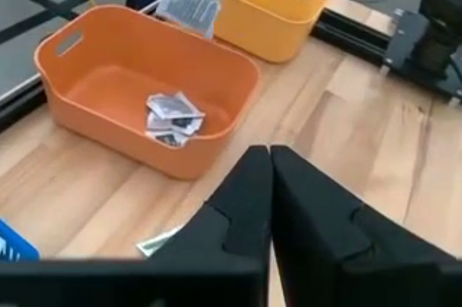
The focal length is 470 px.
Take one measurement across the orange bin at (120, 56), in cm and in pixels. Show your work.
True span ≈ 21.5 cm
Edge pixels: (45, 40), (234, 127)
Apparent span = √((234 - 45)² + (127 - 40)²) = 208 px
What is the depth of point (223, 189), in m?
0.081
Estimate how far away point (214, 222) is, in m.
0.068
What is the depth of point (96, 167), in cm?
44.7
